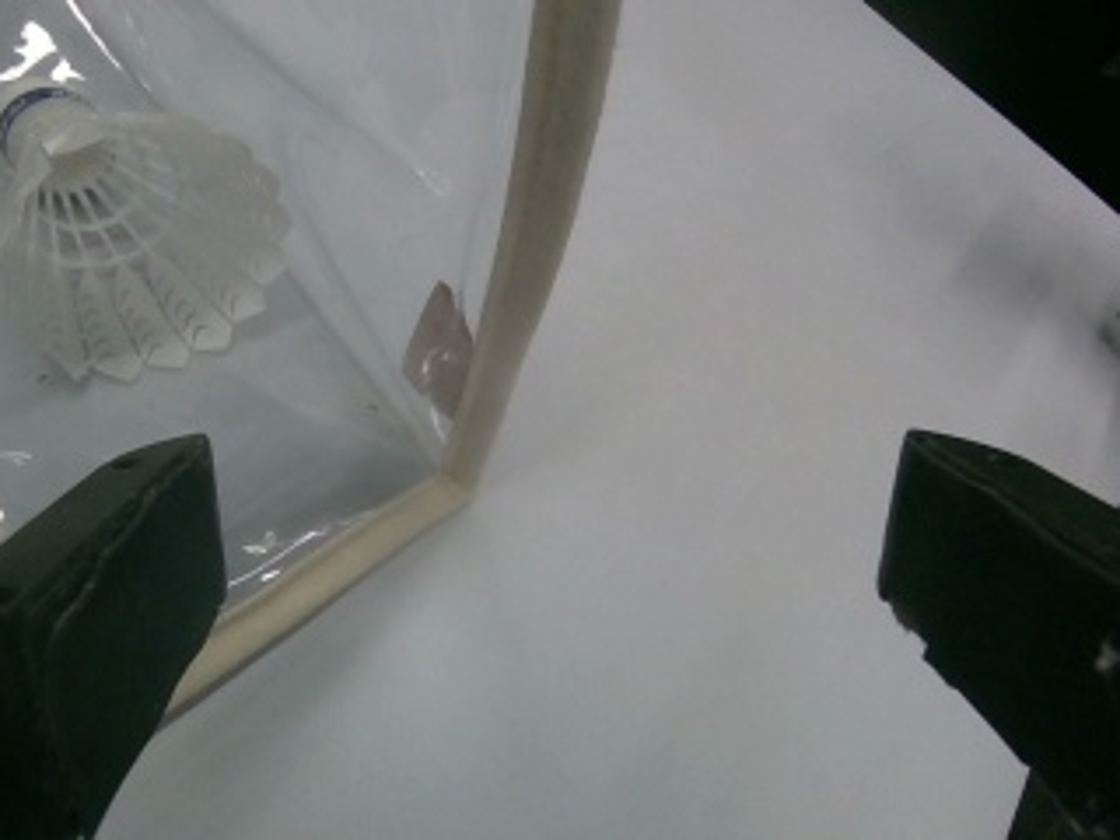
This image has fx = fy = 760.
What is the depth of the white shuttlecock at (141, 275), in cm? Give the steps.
Physical span ~ 5.9 cm
Endpoints: (141, 113), (141, 369)
Span in the image = 369 - 113 = 256 px
Depth = focal length * physical span / span in the image = 760 * 5.9 / 256 = 17.5 cm
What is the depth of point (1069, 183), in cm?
48.7
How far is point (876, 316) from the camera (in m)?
0.326
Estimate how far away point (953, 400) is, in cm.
31.5
